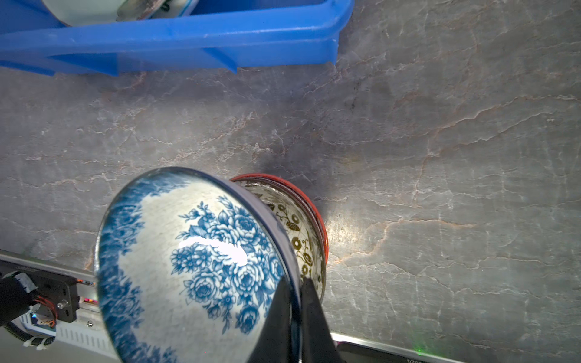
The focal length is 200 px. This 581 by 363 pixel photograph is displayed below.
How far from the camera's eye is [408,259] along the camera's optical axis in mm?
214

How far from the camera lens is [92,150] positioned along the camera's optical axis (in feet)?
0.910

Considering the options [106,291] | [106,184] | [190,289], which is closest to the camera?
[106,291]

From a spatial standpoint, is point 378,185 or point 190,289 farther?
point 378,185

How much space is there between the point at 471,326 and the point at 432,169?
16.1cm

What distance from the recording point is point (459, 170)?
7.57 inches

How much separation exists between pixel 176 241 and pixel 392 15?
24.7 cm

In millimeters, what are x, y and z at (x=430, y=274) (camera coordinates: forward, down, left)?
(211, 97, -142)

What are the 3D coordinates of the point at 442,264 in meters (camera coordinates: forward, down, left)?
(0.208, 0.085, -0.151)

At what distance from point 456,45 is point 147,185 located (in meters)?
0.254

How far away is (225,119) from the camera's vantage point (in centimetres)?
23.2

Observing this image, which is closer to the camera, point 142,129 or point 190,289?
point 190,289

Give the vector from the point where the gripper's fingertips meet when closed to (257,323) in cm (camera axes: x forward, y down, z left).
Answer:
(3.1, 3.5, 2.1)

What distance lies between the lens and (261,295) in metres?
0.129

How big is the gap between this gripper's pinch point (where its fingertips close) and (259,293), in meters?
0.046

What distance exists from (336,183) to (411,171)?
0.073 metres

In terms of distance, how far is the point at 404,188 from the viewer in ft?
0.669

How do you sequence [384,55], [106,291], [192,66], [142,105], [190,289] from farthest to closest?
1. [142,105]
2. [192,66]
3. [384,55]
4. [190,289]
5. [106,291]

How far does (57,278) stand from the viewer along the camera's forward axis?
32.2cm

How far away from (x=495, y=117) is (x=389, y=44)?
111mm

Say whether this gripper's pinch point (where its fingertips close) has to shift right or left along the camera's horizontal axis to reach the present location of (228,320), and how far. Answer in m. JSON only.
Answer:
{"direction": "left", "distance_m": 0.041}

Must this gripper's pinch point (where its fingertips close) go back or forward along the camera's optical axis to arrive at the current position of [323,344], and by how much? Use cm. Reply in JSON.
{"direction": "back", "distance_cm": 3.5}

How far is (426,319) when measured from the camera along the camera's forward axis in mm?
219

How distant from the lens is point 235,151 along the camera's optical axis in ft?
0.770

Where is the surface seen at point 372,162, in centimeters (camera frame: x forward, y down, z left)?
(20.7, -1.2, -8.0)

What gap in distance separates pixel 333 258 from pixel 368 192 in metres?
0.080
